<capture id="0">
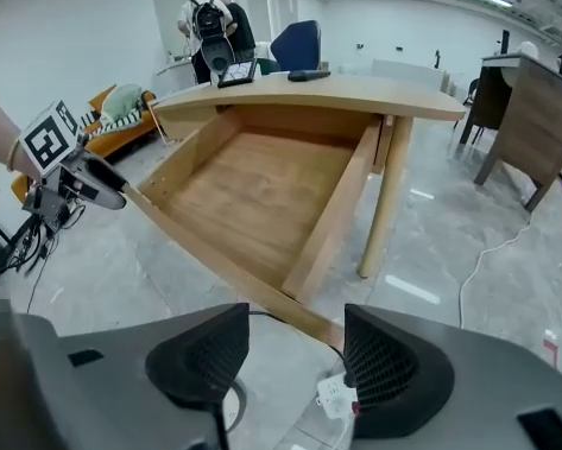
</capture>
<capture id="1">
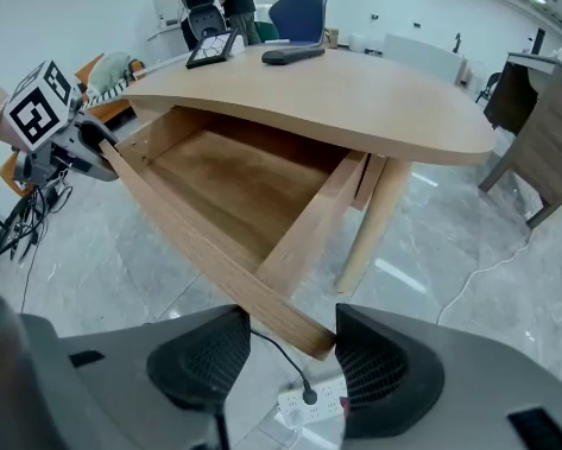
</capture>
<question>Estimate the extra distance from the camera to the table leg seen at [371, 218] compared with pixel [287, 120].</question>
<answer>10.6 centimeters</answer>
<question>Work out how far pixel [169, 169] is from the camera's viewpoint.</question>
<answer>20.4 centimeters</answer>
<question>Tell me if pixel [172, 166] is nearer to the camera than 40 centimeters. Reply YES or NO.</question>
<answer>YES</answer>
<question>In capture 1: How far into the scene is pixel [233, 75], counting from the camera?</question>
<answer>22.2 centimeters</answer>
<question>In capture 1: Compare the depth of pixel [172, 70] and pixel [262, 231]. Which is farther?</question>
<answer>pixel [172, 70]</answer>
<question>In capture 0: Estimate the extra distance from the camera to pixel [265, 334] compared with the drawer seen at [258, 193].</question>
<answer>14.0 centimeters</answer>
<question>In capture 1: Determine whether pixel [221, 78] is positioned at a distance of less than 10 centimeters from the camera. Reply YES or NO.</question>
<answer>NO</answer>
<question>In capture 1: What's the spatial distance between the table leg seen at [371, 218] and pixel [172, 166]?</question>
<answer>28.0 centimeters</answer>
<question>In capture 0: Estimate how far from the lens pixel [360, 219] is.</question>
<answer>62.4 centimeters</answer>
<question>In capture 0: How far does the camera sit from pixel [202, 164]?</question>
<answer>36.5 centimeters</answer>
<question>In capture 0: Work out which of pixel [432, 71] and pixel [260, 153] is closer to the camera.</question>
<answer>pixel [260, 153]</answer>
